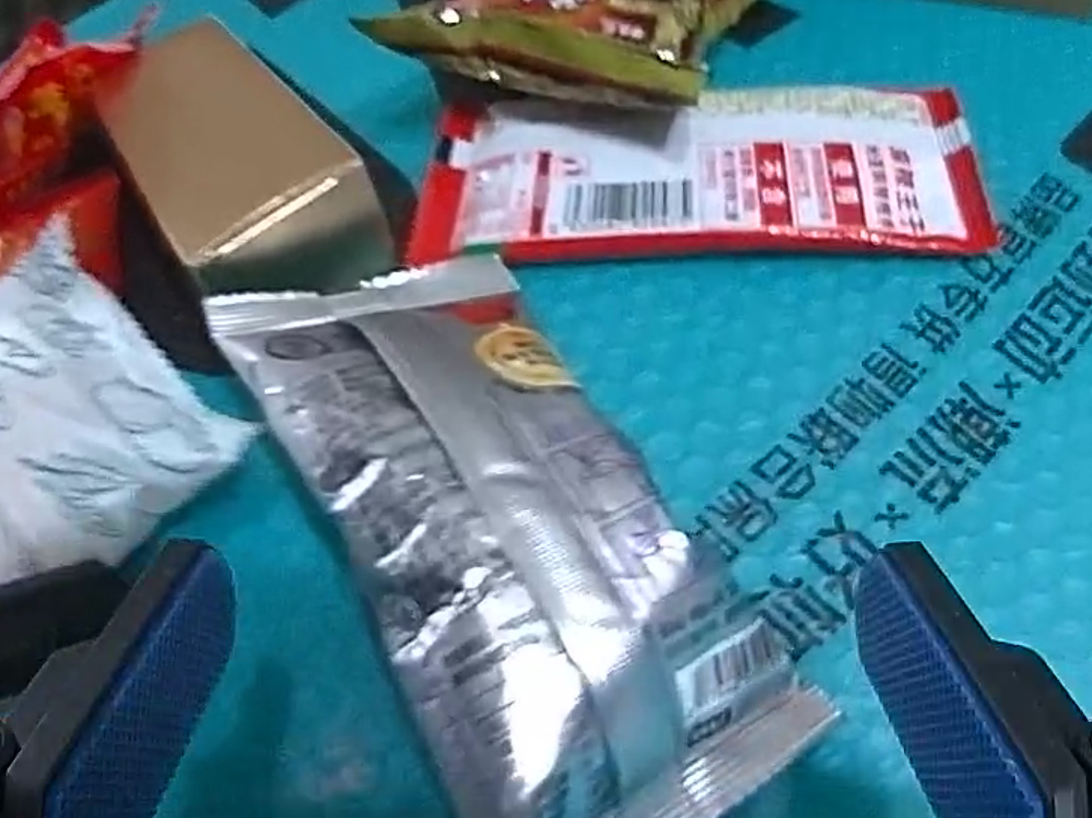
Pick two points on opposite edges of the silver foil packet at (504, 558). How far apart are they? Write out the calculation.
Actual span ≈ 4.9 cm
Endpoints: (375, 623), (654, 484)
Apparent span = sqrt((654 - 375)^2 + (623 - 484)^2) = 312 px
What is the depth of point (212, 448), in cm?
16.7
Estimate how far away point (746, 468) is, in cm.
17.4
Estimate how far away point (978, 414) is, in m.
0.172
